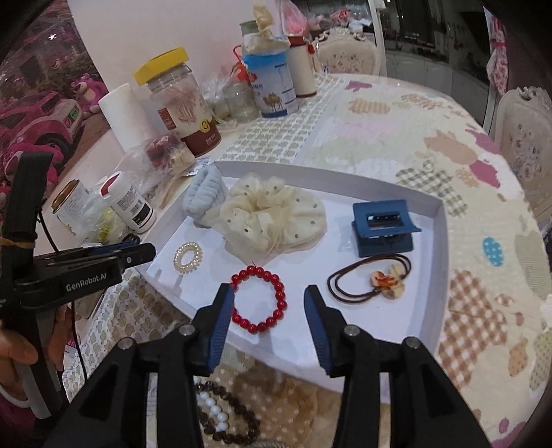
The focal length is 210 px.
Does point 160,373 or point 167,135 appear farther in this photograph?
point 167,135

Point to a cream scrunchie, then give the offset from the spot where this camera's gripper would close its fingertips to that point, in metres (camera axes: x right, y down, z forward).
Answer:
[273, 214], offset (0.006, -0.059, 0.090)

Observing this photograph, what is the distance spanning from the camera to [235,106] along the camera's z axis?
18.57 inches

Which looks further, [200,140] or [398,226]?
[200,140]

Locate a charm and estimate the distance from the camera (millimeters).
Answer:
[376,281], 170 millimeters

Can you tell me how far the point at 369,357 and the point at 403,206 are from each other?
7.10 inches

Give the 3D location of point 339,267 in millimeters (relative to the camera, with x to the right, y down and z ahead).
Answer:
(71, 31, 195)

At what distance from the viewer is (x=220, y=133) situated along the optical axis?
0.49 m

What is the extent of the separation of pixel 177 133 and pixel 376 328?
47.4 centimetres

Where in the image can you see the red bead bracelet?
(259, 299)

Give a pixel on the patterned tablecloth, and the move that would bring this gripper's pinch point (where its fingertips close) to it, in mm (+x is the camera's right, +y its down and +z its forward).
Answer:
(397, 138), offset (238, -215, 172)

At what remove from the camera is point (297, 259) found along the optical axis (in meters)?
0.21

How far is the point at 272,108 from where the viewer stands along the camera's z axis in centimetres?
43.7

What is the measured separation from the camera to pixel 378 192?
8.59 inches

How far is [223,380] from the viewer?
0.16 meters

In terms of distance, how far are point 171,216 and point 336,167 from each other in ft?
0.83

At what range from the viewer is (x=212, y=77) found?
485mm

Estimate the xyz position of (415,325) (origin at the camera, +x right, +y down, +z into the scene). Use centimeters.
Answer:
(13.3, 7.9, 14.0)

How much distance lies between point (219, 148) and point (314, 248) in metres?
0.34

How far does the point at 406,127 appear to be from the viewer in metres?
0.32
